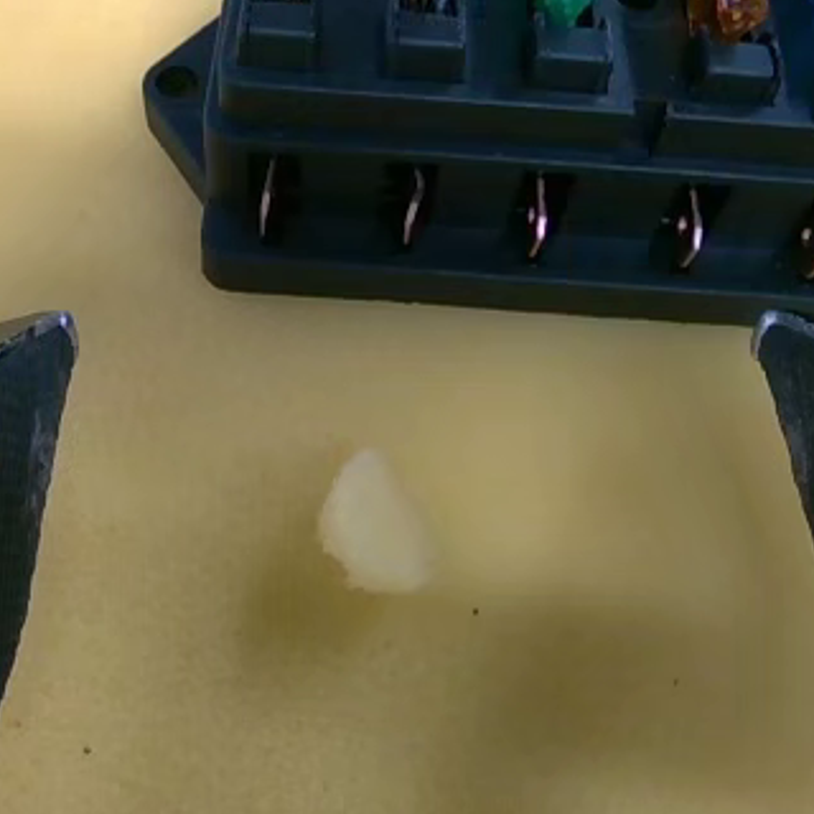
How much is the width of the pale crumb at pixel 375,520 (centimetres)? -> 1.1
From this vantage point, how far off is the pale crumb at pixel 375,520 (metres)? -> 0.111
